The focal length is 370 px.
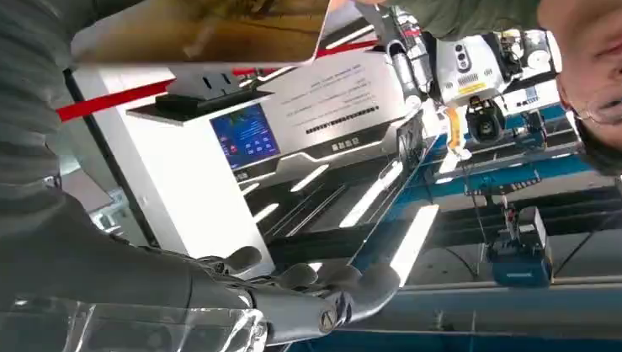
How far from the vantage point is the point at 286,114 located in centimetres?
787.0

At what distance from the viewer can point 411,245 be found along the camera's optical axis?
10.361 feet

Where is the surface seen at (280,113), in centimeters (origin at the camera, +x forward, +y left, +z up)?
(791.0, 65.9, 135.2)

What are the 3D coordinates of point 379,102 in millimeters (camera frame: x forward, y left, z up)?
(7115, -1315, 1425)

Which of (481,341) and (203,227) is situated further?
(203,227)

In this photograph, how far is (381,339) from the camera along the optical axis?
227.2cm

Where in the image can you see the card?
(209,22)

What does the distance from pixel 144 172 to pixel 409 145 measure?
342.3cm

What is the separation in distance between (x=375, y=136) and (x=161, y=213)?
15.720 ft

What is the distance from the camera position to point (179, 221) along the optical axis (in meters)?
3.40

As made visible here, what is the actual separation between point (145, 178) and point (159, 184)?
0.14 meters

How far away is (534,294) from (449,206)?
174.9cm

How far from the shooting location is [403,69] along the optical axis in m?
1.92

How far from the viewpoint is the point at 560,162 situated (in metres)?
3.46

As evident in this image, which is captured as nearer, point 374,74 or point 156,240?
point 156,240

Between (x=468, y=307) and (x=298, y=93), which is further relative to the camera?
(x=298, y=93)

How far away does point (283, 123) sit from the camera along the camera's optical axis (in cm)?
797.4

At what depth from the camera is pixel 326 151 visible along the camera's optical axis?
25.223 ft
